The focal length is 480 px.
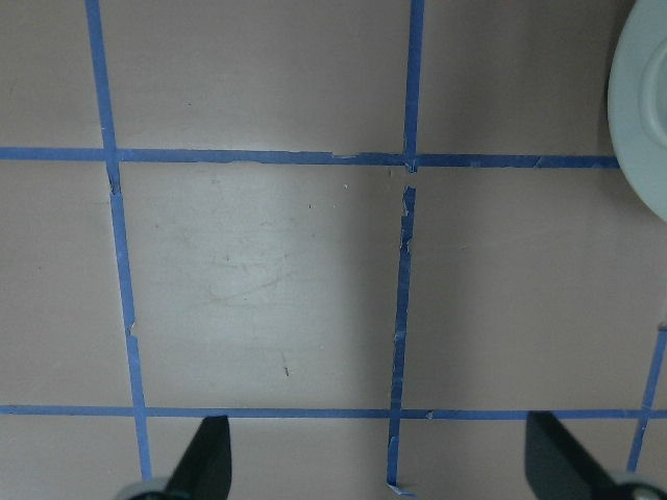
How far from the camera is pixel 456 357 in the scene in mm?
440

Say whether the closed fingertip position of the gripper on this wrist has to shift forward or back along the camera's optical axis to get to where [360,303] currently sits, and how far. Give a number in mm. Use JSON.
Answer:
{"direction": "forward", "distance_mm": 263}

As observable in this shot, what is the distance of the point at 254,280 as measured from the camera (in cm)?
41.5

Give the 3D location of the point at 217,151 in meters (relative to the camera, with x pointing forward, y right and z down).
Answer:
(0.383, -0.094, -0.080)

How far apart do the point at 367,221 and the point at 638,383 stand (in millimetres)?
301

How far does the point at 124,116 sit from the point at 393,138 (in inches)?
8.25

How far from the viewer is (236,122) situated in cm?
37.7

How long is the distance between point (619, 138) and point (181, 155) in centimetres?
33.2

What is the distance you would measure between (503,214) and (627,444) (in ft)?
0.897

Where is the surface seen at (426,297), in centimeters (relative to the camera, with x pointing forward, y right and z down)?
(42.2, 7.9, 4.0)

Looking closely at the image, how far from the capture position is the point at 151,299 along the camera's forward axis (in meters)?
0.419

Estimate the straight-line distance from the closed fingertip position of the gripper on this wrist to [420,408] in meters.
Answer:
0.316

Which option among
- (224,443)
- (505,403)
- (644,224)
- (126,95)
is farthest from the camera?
(505,403)

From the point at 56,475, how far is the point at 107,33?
16.26 inches

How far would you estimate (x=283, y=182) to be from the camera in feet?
1.282

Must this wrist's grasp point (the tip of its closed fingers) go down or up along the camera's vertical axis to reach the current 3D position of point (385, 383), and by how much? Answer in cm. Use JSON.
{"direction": "down", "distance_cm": 6.5}

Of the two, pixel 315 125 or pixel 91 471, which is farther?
pixel 91 471

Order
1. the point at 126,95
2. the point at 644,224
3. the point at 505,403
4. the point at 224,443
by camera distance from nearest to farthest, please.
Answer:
the point at 224,443 → the point at 126,95 → the point at 644,224 → the point at 505,403

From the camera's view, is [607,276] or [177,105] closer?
[177,105]

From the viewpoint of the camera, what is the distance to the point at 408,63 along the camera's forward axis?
365mm

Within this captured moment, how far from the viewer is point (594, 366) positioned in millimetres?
445

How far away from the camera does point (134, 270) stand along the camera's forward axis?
0.411 metres

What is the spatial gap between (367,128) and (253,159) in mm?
93

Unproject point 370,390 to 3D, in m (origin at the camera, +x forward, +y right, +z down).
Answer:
(0.449, 0.032, 0.128)

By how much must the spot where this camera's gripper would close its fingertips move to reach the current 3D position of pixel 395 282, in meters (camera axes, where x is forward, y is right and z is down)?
(0.258, 0.039, -0.031)

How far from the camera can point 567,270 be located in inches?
16.40

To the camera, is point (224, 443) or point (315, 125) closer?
point (224, 443)
